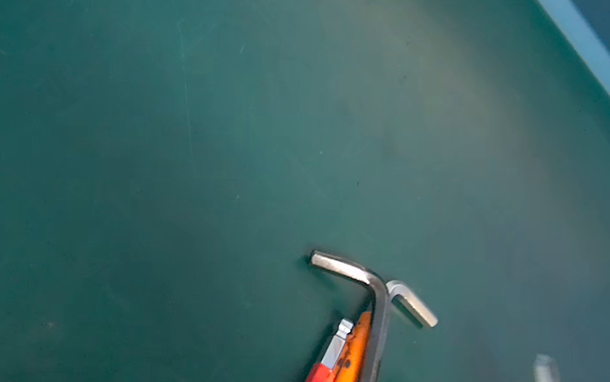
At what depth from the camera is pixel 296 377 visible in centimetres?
19.1

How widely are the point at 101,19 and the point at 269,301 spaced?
139mm

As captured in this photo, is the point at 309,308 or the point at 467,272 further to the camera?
the point at 467,272

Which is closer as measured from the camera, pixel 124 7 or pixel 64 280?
pixel 64 280

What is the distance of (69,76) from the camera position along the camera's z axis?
0.598ft

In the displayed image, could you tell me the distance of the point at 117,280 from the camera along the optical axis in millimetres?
162

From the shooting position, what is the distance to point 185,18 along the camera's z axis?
227 mm

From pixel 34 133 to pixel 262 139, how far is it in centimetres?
10.4

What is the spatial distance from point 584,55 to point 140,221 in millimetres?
457

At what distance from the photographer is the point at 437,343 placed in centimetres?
24.8

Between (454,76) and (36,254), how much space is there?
294mm

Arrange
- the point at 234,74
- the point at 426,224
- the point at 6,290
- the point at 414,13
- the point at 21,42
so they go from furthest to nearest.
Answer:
the point at 414,13, the point at 426,224, the point at 234,74, the point at 21,42, the point at 6,290

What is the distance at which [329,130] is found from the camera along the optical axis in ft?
0.84

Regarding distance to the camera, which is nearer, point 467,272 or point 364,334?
point 364,334

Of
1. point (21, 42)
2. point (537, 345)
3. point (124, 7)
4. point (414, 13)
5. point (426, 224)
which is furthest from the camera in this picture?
point (414, 13)

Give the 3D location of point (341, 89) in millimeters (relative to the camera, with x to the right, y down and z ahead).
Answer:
(19, -52, 274)

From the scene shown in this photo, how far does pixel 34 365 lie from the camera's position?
0.443 ft

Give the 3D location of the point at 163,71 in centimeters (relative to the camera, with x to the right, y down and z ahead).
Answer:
(-6.7, -5.0, 20.9)

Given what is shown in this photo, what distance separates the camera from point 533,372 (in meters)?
0.29

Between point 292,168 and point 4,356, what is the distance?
0.15 m

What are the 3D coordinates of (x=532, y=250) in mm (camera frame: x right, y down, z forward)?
(158, 42, 331)

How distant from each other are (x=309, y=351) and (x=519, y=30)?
0.34 m

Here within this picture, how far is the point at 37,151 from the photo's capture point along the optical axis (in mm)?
163
